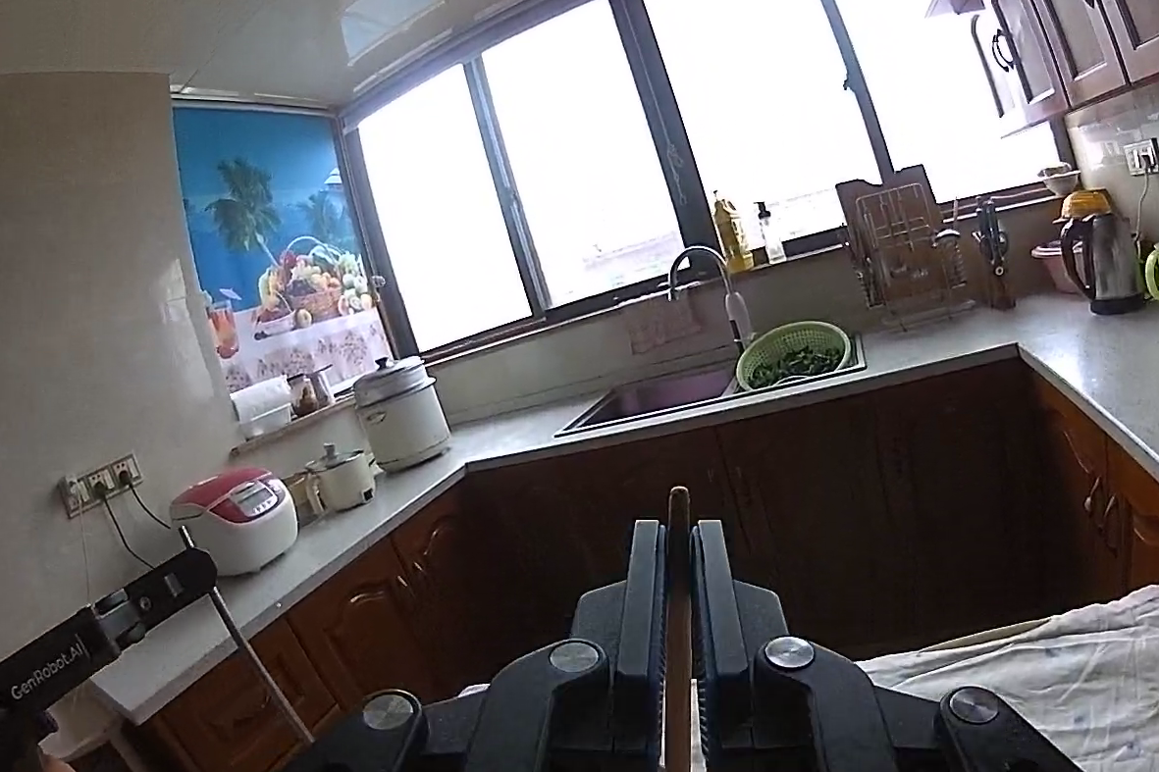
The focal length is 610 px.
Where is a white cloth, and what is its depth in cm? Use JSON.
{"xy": [1139, 688], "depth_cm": 32.5}
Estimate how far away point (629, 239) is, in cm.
210.3
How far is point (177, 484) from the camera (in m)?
1.193
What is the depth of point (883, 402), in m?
1.253
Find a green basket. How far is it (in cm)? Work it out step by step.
Pixel: (768, 347)
Opposite edges: (737, 363), (850, 341)
Size in pixels = sqrt((850 - 737)**2 + (363 - 341)**2) = 115 px
True size ~ 30.6 cm
Distance from the camera = focal length * true size / size in pixels = 610 * 30.6 / 115 = 162.3 cm
